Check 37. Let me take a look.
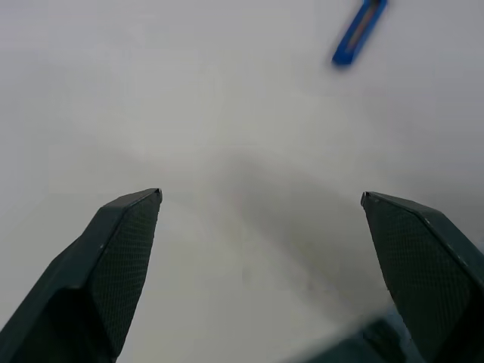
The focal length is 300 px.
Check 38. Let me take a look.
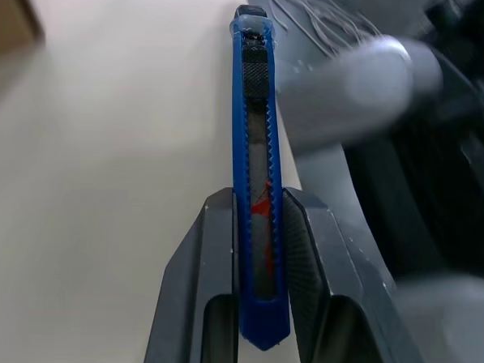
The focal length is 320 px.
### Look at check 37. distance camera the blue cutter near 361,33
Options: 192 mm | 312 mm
192 mm

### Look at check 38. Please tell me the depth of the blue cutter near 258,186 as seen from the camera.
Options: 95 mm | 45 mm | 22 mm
95 mm

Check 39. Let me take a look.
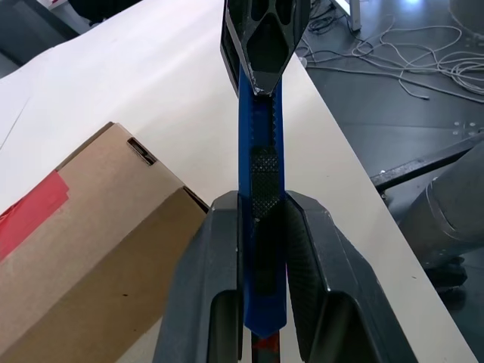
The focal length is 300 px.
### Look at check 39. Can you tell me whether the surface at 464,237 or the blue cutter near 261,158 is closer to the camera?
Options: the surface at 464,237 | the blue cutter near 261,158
the blue cutter near 261,158

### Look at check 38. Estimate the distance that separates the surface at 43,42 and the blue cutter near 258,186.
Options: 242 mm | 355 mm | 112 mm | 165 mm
112 mm

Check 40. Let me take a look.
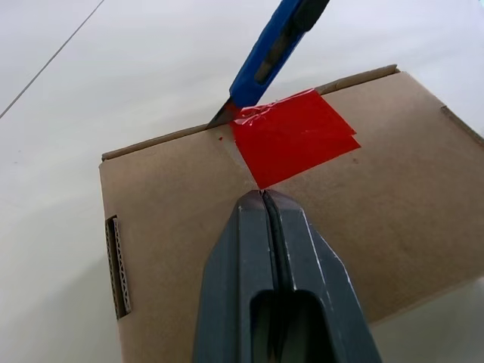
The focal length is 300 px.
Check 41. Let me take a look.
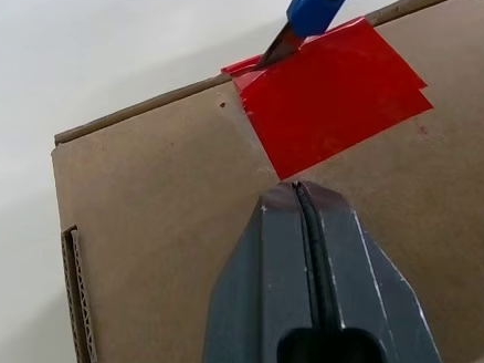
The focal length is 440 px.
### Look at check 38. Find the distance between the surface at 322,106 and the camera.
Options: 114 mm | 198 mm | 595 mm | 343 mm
343 mm

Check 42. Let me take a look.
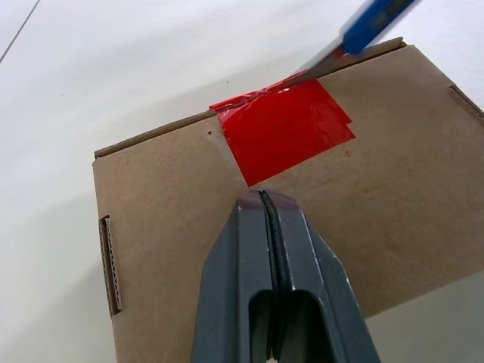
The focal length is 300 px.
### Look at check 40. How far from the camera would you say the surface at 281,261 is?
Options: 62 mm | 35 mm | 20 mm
62 mm

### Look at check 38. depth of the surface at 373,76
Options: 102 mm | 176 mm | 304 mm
304 mm

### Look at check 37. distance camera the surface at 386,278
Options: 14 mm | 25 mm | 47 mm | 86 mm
86 mm

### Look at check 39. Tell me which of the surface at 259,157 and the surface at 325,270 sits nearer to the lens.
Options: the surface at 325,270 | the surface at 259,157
the surface at 325,270

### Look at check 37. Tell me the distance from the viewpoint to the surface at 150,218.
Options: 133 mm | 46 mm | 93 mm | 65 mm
93 mm

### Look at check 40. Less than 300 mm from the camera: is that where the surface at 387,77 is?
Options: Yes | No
Yes

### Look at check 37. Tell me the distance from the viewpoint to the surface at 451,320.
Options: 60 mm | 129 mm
60 mm

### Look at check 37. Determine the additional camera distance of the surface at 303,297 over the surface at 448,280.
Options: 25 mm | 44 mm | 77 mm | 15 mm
77 mm

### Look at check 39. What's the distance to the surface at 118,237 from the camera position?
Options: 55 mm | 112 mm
112 mm

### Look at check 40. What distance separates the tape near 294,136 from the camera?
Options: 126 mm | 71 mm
126 mm

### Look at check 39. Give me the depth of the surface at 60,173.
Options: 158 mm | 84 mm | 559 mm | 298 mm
158 mm

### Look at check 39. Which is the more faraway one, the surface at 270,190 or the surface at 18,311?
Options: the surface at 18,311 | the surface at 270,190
the surface at 18,311

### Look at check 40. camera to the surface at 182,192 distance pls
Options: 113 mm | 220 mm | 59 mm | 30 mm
113 mm

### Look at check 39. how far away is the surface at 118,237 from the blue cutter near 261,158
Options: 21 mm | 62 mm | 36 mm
62 mm

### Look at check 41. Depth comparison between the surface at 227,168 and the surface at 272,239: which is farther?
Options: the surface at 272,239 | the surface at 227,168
the surface at 227,168

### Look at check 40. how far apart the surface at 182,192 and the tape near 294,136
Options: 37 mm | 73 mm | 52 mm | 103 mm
52 mm

